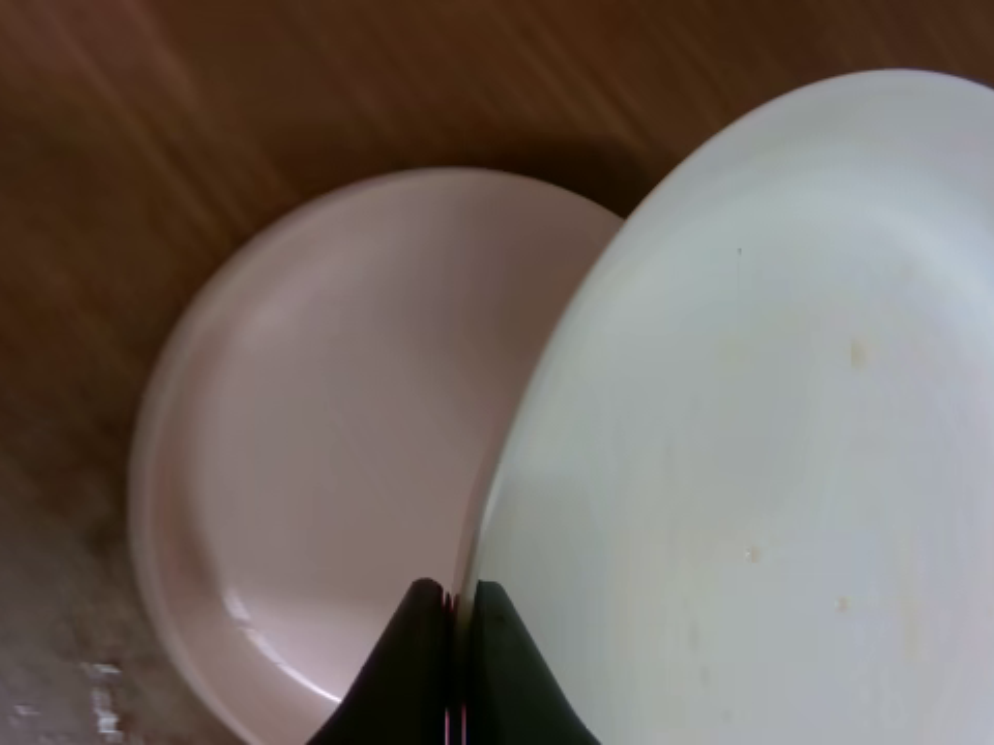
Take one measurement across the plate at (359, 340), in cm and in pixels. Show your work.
Physical size ≈ 17.5 cm
Edges: (200, 695), (446, 170)
Apparent size = sqrt((446 - 200)^2 + (695 - 170)^2) = 580 px
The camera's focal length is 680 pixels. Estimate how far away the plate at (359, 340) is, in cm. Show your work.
Depth = focal length * physical size / apparent size = 680 * 17.5 / 580 = 20.5 cm
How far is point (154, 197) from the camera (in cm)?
20.2
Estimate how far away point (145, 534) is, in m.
0.193
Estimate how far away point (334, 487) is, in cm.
21.0
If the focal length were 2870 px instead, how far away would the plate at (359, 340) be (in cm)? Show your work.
Depth = focal length * physical size / apparent size = 2870 * 17.5 / 580 = 86.6 cm
